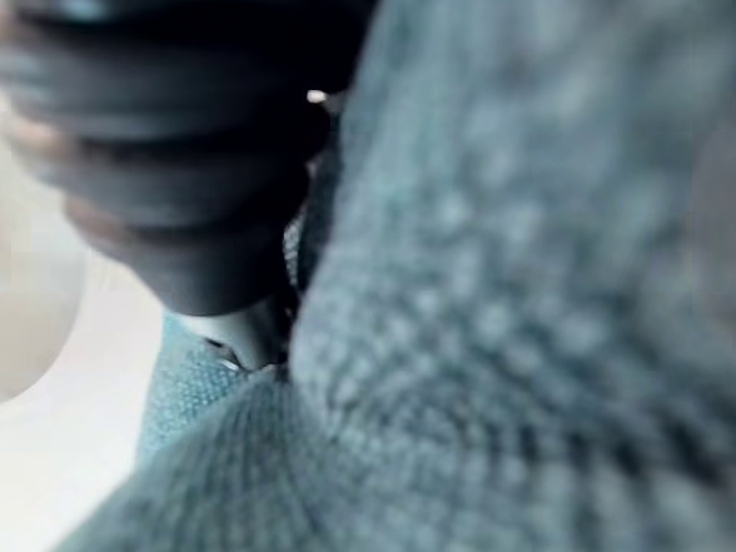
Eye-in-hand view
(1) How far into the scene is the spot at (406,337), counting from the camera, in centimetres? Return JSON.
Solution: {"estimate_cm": 6.5}
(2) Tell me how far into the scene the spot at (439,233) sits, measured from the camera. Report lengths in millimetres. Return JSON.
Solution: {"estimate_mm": 63}
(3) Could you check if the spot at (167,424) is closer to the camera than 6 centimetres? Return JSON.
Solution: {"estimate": false}
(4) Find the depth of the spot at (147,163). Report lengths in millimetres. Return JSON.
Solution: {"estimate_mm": 60}
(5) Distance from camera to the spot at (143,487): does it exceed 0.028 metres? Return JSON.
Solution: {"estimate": true}
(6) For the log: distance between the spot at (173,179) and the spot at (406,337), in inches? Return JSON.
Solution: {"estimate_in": 1.8}
